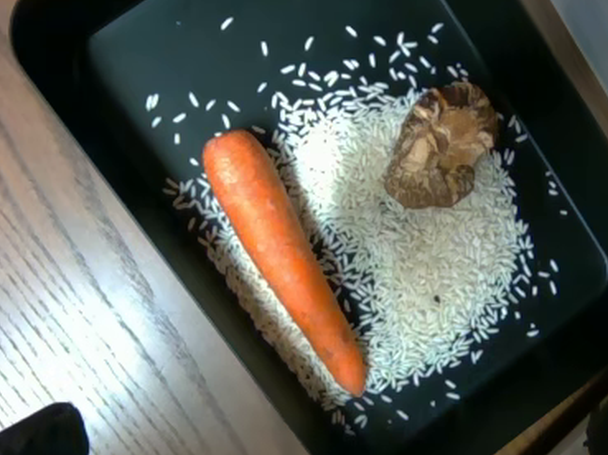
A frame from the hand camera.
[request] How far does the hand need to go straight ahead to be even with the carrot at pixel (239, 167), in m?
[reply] 0.146
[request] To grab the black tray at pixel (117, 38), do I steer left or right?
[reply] left
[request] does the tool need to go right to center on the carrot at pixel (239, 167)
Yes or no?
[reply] No
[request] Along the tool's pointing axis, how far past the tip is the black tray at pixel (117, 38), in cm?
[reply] 19.1
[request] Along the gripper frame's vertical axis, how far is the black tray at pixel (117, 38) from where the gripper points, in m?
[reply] 0.047 up
